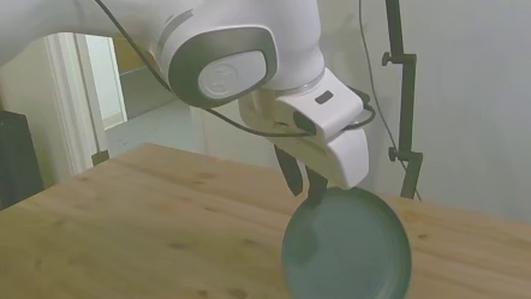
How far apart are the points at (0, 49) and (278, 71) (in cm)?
26.3
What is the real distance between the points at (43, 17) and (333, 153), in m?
0.321
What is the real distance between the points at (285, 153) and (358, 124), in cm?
14.0
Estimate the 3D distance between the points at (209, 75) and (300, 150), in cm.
18.4
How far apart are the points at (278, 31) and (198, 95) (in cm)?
10.0
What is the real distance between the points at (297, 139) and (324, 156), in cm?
4.4
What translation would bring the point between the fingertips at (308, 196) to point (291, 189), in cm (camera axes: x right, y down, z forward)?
-2.2, -0.9, 0.6
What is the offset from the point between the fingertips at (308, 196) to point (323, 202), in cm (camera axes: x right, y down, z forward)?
1.6, 0.3, -2.3
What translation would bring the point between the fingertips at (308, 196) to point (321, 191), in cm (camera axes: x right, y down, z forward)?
0.8, -1.7, -4.7
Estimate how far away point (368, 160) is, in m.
0.521
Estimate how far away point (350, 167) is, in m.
0.506
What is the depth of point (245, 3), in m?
0.448
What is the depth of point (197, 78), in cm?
44.6
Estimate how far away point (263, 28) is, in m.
0.455
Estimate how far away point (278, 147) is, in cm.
63.0
